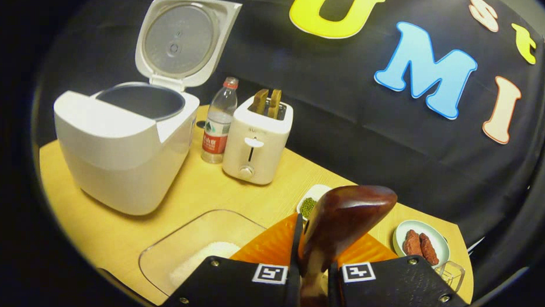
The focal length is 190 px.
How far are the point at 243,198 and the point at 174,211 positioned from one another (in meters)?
0.147

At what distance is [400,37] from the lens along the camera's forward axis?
0.396 meters

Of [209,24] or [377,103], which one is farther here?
[377,103]

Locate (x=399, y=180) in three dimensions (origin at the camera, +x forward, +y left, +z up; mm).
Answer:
(547, -439, -120)

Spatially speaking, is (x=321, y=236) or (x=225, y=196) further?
(x=225, y=196)

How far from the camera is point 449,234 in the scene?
0.341 m

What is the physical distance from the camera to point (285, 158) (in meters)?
0.559

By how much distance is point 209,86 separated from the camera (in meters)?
0.732

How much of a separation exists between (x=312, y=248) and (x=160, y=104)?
0.444 m

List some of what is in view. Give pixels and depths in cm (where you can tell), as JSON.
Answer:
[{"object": "cooker", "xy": [124, 149]}, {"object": "glossy dark wooden spoon", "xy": [340, 220], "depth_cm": 5.8}]

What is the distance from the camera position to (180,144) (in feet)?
1.034

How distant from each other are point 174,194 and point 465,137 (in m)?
0.880

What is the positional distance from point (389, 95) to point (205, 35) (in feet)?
1.812

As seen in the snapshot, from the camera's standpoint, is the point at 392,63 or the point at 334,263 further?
the point at 392,63

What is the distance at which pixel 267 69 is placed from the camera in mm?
610

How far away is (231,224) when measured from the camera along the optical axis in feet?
1.020

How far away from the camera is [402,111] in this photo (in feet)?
1.578

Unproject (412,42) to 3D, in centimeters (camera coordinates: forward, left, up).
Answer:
(38.5, -44.2, 41.7)
